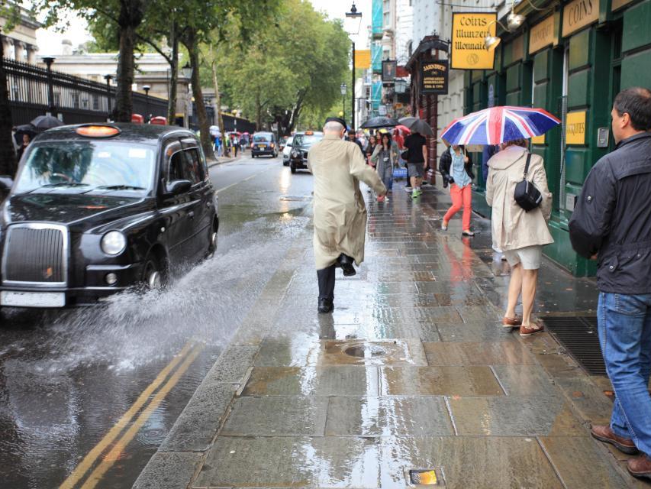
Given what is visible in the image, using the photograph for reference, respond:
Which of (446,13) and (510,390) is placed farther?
(446,13)

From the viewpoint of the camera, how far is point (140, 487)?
369 cm

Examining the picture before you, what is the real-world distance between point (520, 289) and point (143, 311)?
3604 mm

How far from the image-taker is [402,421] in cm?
448

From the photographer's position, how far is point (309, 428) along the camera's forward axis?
4.37m

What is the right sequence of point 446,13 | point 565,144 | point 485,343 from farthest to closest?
point 446,13, point 565,144, point 485,343

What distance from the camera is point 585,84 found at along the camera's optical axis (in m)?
9.22

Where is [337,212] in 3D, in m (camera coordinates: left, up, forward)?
(-0.12, 0.31, 7.11)

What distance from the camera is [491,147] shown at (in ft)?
40.6

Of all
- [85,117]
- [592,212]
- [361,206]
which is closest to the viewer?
[592,212]

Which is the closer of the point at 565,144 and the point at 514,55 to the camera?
the point at 565,144

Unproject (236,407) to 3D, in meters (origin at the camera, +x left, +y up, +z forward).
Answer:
(0.57, -1.05, 4.70)

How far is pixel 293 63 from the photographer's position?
69.5 meters

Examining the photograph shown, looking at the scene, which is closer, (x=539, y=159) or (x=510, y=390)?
(x=510, y=390)

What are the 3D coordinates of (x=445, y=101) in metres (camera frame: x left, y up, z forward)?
(-4.00, 4.77, 24.20)

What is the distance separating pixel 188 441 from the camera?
421 centimetres

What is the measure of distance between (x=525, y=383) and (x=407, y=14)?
156ft

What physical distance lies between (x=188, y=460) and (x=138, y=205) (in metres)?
4.03

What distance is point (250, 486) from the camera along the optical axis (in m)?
3.66

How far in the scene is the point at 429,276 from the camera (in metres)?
9.11

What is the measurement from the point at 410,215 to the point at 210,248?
6644 mm

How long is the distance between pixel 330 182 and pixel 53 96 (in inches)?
821

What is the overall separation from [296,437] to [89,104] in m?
28.7
